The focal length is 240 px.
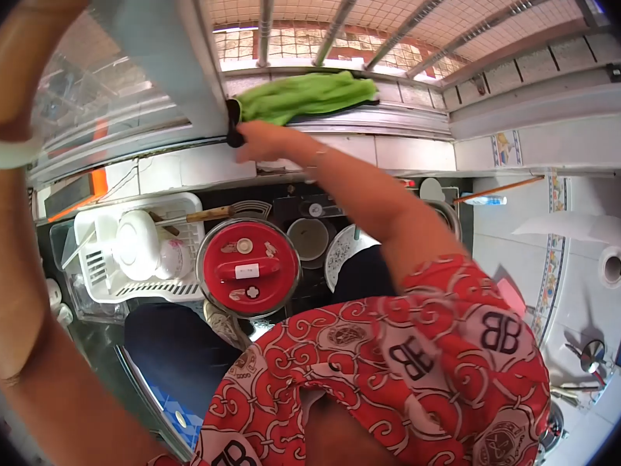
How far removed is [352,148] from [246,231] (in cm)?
26.0

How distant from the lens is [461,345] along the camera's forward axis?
14.2 centimetres

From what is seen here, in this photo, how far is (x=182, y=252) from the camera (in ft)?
1.88

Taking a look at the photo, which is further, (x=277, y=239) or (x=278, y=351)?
(x=277, y=239)

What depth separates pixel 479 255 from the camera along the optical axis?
842 millimetres

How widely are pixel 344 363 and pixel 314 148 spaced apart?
0.26m

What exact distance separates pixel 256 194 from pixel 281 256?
109.0 centimetres

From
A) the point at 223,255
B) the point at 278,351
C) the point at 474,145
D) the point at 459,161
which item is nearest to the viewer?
the point at 278,351

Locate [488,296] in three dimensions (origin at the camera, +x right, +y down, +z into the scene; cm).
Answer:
(16.2, 5.9, 16.7)

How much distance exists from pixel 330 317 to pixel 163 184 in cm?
37.5

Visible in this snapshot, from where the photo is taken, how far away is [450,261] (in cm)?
20.5

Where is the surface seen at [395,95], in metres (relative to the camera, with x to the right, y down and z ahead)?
(0.202, -0.322, 0.467)

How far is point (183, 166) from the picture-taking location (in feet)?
1.26

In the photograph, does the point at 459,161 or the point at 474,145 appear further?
the point at 459,161

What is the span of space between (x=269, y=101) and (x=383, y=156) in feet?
0.84

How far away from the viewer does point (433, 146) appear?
494 mm

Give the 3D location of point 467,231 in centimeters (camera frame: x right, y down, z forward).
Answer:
(65.9, -0.4, 84.8)

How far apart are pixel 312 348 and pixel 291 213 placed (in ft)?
1.58

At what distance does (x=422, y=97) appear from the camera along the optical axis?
19.00 inches

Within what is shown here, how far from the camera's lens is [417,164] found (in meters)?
0.49

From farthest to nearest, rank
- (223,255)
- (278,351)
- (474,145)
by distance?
(474,145)
(223,255)
(278,351)

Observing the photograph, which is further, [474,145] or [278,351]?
[474,145]

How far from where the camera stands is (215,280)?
15.28 inches
